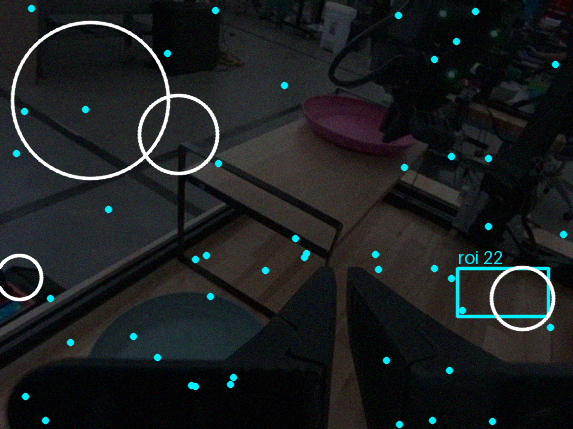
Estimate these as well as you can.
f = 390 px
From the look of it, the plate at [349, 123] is 65.4 centimeters from the camera.
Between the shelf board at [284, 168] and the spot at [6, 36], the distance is 340.9 centimeters.
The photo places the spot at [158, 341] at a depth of 42.9 centimeters.
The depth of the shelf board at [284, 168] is 49.9 centimeters.
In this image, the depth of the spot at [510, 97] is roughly 169.9 centimeters.
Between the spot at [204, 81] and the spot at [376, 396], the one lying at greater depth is the spot at [204, 81].
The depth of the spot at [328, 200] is 45.6 centimeters.
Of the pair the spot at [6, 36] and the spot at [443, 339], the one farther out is the spot at [6, 36].
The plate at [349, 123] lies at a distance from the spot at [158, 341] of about 44.5 centimeters.
